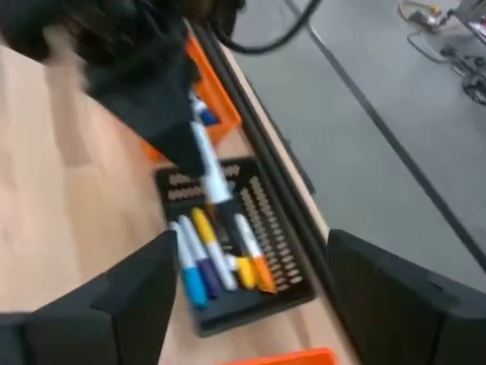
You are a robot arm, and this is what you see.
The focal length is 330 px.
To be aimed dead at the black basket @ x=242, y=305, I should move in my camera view down.
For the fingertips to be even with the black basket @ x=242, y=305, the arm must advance 15.9 centimeters.
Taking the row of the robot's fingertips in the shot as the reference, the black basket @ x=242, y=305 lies below it.
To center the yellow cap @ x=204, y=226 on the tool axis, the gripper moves 3.0 centimeters to the left and 10.5 centimeters down.
